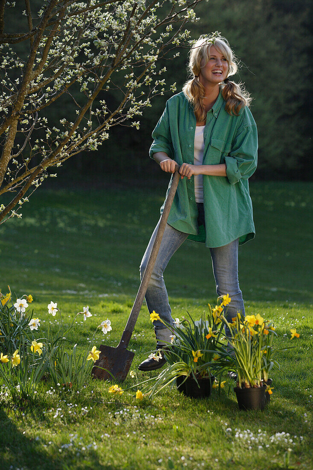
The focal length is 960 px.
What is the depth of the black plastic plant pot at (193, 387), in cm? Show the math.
Endpoints: (176, 386), (212, 387)
Actual span ≈ 23.2 cm
Span in the image = √((212 − 176)² + (387 − 386)²) = 36 px
Distance from the camera = focal length × actual span ÷ span in the image = 960 × 23.2 ÷ 36 = 618.7 cm
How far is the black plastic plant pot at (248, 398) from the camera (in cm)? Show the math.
Endpoints: (236, 398), (266, 398)
Actual span ≈ 17.8 cm
Span in the image = 266 − 236 = 30 px
Distance from the camera = focal length × actual span ÷ span in the image = 960 × 17.8 ÷ 30 = 569.6 cm
